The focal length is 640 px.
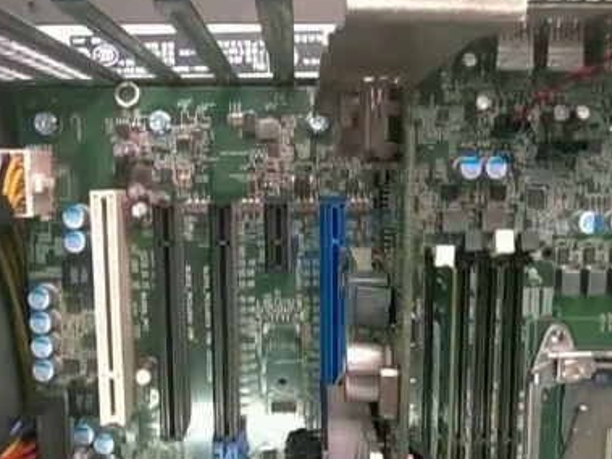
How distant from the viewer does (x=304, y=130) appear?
23.8cm

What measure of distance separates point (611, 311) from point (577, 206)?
44mm

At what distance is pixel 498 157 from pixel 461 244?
0.114ft

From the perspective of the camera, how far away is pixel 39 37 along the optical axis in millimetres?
161

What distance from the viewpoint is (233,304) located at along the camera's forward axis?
24.0cm

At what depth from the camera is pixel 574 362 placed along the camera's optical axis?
9.38 inches

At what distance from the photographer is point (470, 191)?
0.787 ft

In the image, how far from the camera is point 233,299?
0.787 ft

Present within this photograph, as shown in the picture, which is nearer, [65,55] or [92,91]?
[65,55]

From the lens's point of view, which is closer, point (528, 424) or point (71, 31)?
point (71, 31)

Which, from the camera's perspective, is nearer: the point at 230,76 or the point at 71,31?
the point at 71,31

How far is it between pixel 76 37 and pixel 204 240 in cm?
9.6

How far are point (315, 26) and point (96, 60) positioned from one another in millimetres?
74

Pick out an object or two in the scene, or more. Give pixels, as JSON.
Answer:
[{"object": "gpu", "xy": [373, 343]}]

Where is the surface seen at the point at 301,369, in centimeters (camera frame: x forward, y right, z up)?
(24.4, -0.2, -5.4)

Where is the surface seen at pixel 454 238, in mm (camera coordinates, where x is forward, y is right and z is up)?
(240, 56, -4)

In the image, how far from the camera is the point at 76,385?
0.784ft

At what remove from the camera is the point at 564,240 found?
241mm
